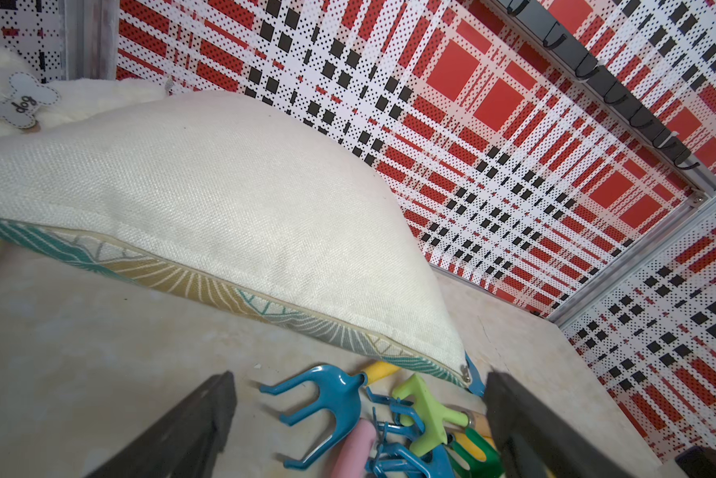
To grasp the cream pillow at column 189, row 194, the jaws have to slide left.
Only counting the approach direction, the pink handle is forward of the fingertip plane by 3.0 inches.
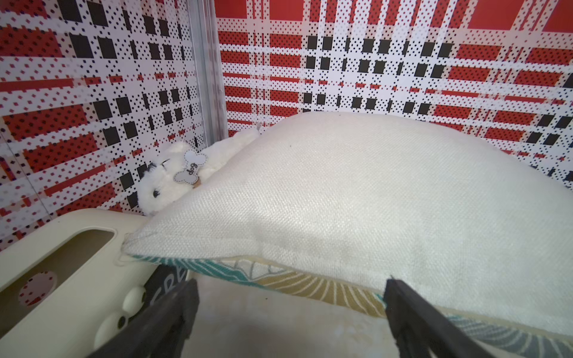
To grasp the cream pillow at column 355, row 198, the jaws have to slide right.
Only counting the approach direction, the cream pillow is forward of the fingertip plane by 2.7 inches.
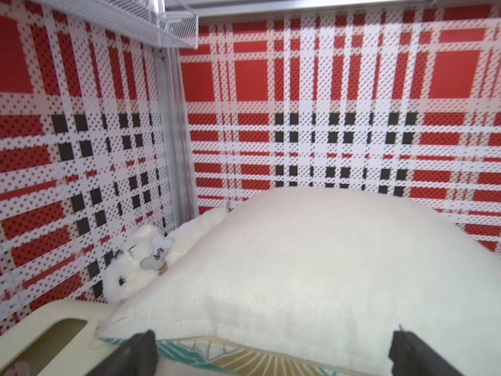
To grasp the cream pillow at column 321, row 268, the jaws have to slide right.
Only counting the approach direction, the cream pillow is forward of the fingertip plane by 4.6 inches.
